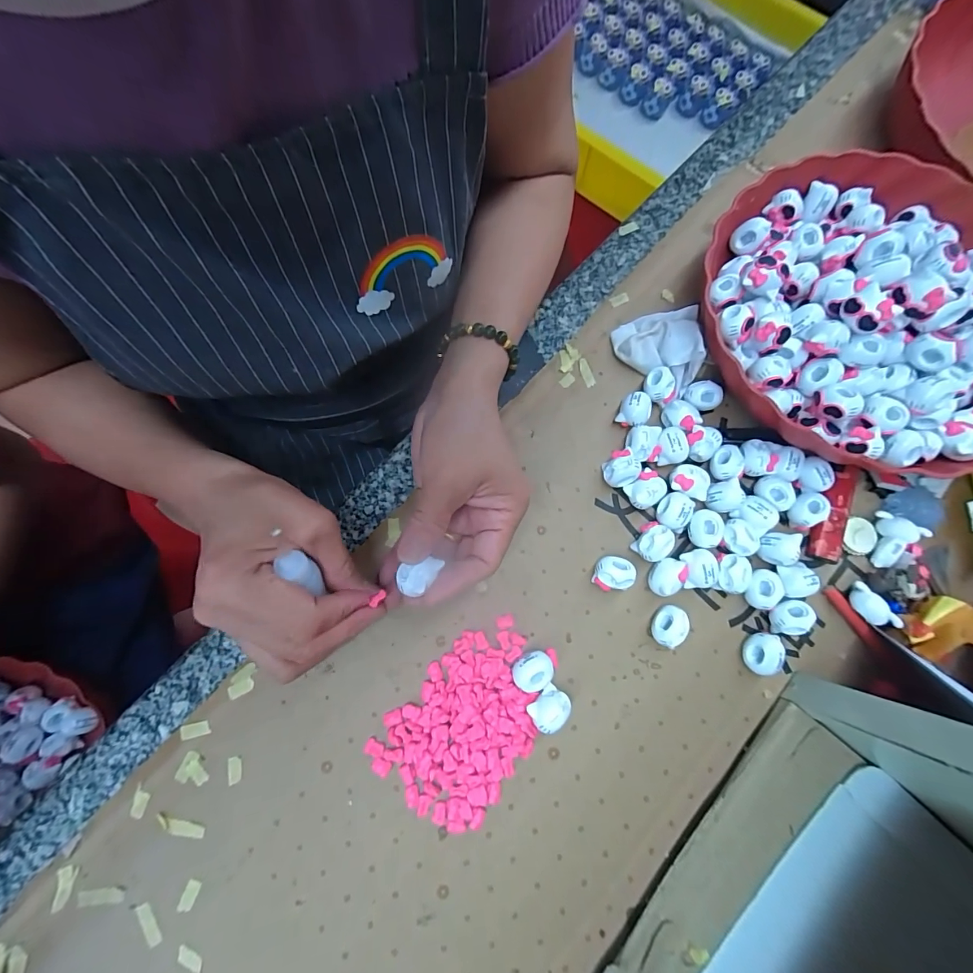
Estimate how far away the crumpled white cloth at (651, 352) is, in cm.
30.4
